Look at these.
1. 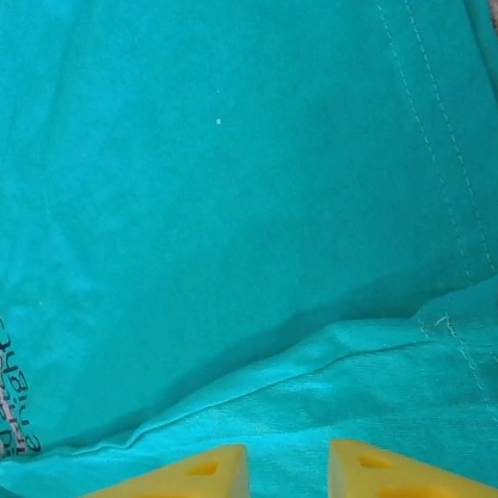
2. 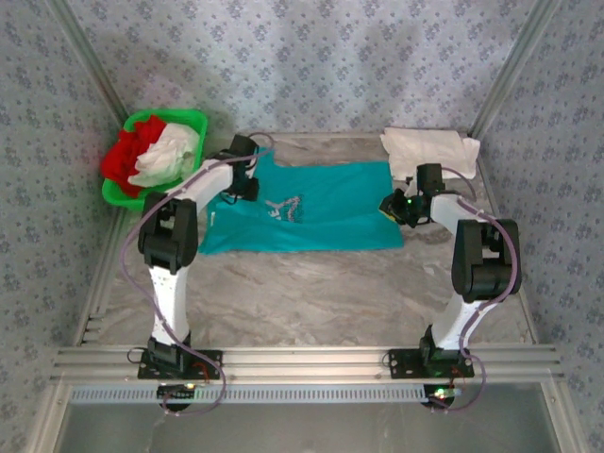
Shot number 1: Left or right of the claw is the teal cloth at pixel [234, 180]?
left
